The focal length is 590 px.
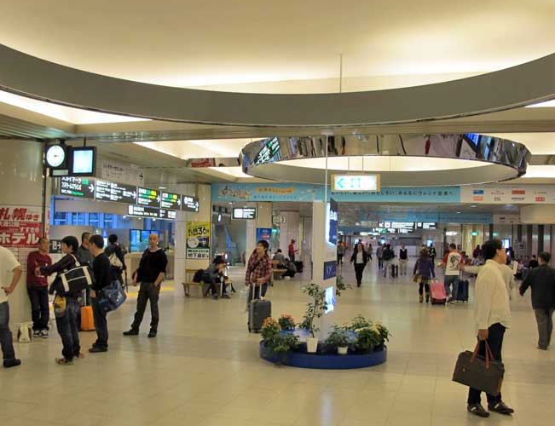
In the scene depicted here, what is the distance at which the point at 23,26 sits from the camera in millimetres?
6558

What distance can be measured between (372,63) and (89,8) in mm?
3673

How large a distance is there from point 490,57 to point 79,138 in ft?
21.7

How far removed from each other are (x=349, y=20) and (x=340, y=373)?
4.03 meters

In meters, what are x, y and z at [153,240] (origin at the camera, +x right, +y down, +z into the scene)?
(-2.03, 0.45, 9.49)

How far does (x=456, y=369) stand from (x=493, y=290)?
2.67 feet

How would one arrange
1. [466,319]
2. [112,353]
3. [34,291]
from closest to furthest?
[112,353] → [34,291] → [466,319]

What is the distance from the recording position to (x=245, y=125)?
25.1 feet

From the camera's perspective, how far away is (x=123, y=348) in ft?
27.1

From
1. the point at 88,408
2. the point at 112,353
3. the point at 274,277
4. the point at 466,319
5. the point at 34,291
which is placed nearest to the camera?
the point at 88,408

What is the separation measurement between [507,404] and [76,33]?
20.3 feet

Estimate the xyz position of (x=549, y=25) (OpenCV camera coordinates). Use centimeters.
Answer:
(285, -196, 635)

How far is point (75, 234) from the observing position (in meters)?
20.4

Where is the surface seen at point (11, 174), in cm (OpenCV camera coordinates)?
(-454, -66, 987)

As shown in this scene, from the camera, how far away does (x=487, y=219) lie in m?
29.7

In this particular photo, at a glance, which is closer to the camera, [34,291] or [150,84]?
[150,84]

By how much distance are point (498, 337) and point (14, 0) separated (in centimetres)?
571

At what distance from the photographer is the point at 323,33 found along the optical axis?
6.68m

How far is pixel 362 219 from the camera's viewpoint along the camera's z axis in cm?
3606

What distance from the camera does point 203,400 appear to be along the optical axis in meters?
5.76

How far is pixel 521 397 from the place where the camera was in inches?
246

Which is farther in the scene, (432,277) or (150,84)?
(432,277)

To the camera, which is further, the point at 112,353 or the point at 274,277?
the point at 274,277
